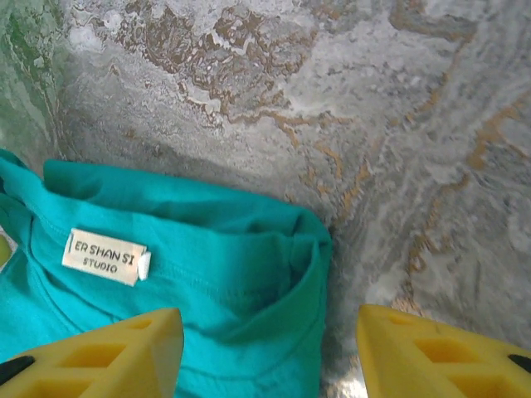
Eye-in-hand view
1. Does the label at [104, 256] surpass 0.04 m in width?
no
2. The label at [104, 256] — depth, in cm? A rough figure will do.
~13 cm
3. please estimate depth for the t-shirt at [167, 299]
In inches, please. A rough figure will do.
~5 in
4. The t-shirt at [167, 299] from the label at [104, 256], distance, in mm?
~34 mm
